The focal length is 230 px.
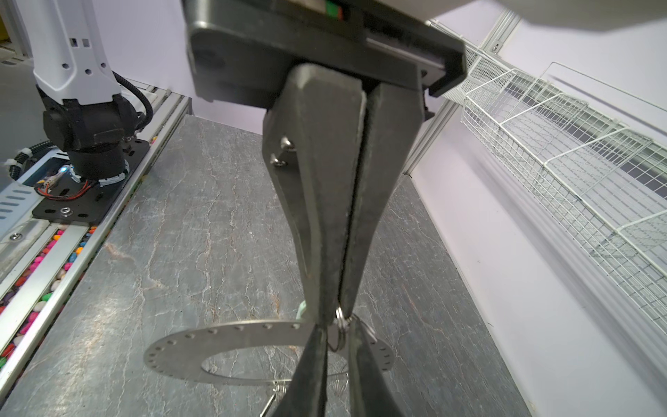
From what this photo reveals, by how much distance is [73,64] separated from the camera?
0.894 feet

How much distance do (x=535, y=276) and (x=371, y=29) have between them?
0.59 meters

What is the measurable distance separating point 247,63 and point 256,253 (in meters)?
0.39

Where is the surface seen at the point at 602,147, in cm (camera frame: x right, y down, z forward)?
(45.8, -8.9, 39.9)

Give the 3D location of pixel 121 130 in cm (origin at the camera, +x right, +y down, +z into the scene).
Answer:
(-31.2, -9.8, 33.9)

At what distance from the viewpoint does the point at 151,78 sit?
0.60 m

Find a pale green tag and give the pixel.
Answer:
[301, 310]

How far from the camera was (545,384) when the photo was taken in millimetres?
421

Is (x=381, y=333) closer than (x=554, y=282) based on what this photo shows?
Yes

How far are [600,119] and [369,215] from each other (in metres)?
0.56

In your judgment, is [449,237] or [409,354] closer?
[409,354]

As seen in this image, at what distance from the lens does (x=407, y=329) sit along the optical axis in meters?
0.43

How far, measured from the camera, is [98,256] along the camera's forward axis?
1.049 ft

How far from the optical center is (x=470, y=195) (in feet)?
2.08

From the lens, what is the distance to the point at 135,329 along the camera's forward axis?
11.24 inches

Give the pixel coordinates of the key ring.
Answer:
[223,342]

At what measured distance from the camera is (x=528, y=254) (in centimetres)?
48.9

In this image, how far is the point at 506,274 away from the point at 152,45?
37.75 inches

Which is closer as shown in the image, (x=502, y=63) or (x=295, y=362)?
(x=295, y=362)
